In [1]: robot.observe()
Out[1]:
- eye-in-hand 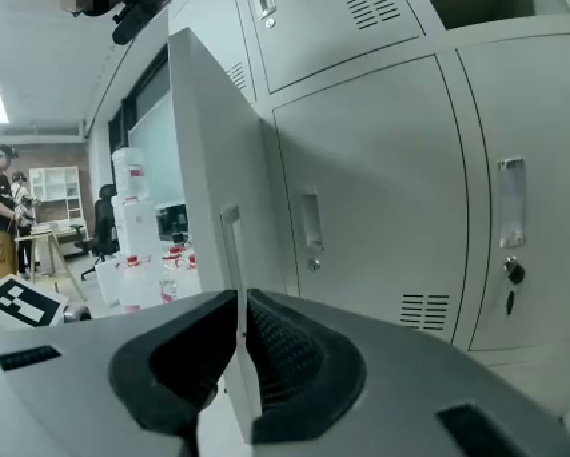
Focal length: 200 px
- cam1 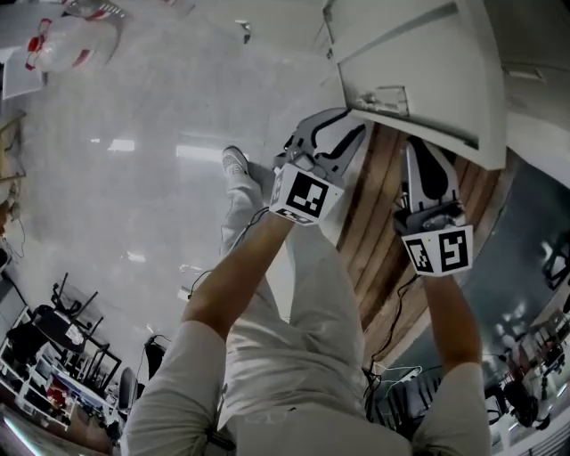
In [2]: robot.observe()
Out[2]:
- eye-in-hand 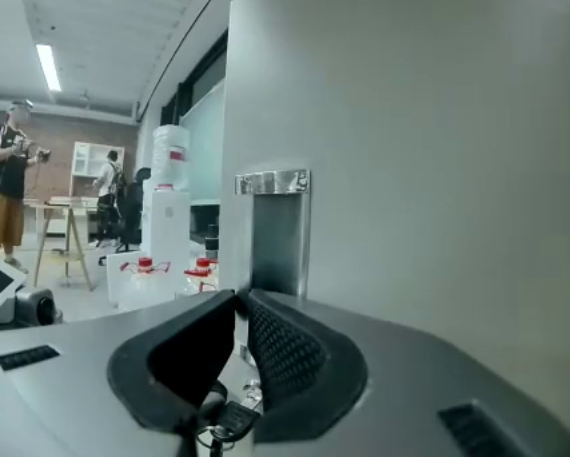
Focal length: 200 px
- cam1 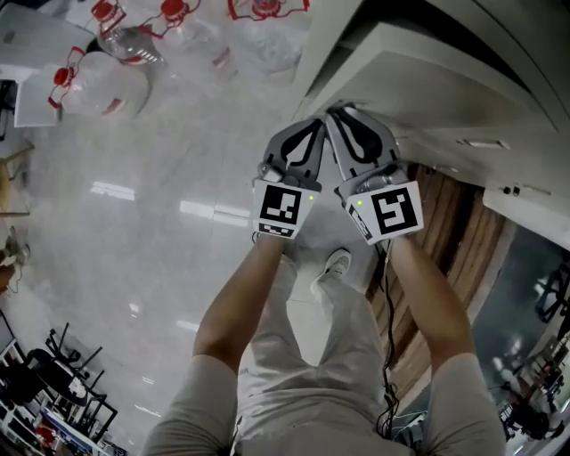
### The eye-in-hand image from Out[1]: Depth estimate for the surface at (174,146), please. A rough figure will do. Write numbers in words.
Six feet

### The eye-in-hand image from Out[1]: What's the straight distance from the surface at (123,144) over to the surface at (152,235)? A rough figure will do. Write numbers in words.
Seven feet

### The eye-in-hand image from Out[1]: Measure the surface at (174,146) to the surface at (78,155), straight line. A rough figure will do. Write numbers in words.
Eleven feet

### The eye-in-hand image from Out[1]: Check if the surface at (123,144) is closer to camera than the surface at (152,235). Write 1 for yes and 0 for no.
0

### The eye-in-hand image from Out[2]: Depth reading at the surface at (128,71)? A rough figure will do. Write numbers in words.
Six feet

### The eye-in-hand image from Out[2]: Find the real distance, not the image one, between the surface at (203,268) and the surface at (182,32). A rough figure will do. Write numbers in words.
Eight feet

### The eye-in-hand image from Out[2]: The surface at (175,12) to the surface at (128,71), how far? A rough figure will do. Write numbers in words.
Five feet

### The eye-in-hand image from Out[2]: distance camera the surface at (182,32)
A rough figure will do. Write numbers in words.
Five feet

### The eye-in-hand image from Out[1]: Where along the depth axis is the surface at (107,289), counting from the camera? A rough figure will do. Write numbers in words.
Four feet

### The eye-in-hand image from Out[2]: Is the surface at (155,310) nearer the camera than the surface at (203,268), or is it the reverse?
The surface at (155,310)

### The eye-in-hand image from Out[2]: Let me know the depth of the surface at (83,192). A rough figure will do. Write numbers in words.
Nine feet

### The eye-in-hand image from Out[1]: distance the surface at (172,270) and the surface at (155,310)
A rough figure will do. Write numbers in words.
Four feet

